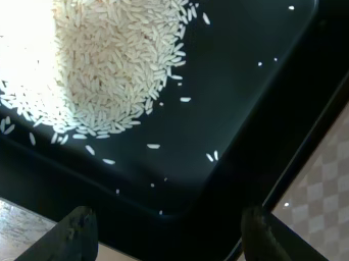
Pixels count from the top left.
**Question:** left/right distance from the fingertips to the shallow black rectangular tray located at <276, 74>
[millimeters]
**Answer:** Right: 68 millimeters.

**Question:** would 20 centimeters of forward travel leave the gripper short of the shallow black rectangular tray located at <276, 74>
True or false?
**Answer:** False.

